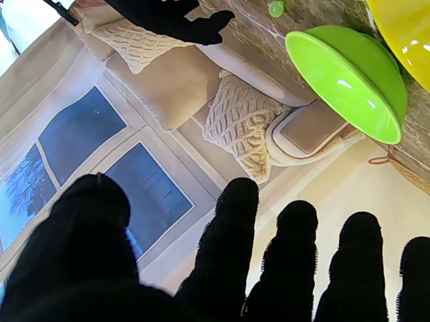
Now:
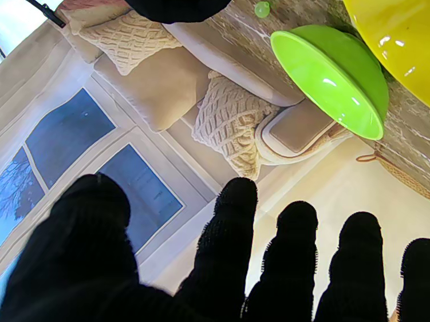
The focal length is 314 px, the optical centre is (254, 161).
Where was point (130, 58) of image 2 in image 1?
[141, 56]
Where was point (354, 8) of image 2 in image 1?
[379, 10]
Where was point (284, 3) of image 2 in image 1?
[299, 3]
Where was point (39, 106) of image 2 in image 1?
[52, 104]
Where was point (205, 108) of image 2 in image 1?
[215, 107]
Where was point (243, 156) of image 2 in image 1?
[253, 156]
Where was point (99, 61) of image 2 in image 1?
[111, 59]
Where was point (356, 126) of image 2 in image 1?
[371, 129]
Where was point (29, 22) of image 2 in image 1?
[43, 20]
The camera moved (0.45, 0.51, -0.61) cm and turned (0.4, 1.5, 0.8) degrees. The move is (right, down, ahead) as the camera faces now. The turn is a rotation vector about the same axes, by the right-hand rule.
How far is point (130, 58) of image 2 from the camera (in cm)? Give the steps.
Match in image 1: (141, 56)
Lens distortion: small
Corrected for the turn = (141, 56) rotated by (-0.4, -1.5, -0.8) degrees = (130, 59)
Shift in y = 59 − 58 = 1 px, too small to triangulate
Depth ≈ 78.9 cm
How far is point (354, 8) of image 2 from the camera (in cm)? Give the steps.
Match in image 1: (379, 10)
Lens distortion: small
Corrected for the turn = (379, 10) rotated by (-0.4, -1.5, -0.8) degrees = (367, 13)
Shift in x = 367 − 354 = 13 px
Pixels from centre = 367 − 254 = 113 px
Depth = (focal length × move right − pixels from centre × move ahead) ÷ shift = (314 × 0.45 − 113 × (-0.61)) ÷ 13 = (141.3 − (-68.93)) ÷ 13 = 210.23 ÷ 13 = 16.2 cm
